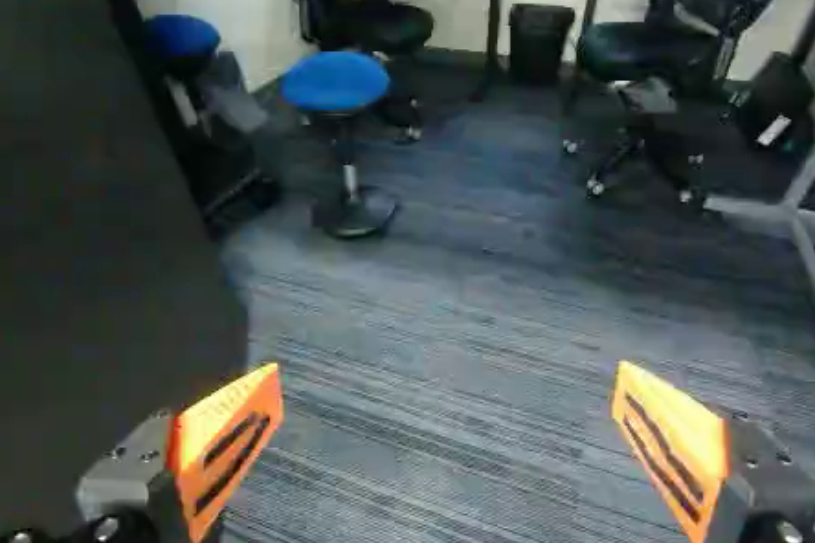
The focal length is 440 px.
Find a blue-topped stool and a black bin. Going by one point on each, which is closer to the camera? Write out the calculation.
Blue-topped stool: pixel (333, 87), depth: about 131.1 cm
Black bin: pixel (540, 28), depth: about 251.7 cm
Comparison: 131.1 < 251.7
Closer: blue-topped stool
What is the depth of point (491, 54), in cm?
278.9
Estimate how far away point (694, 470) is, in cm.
12.7
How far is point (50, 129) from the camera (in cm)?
55.7
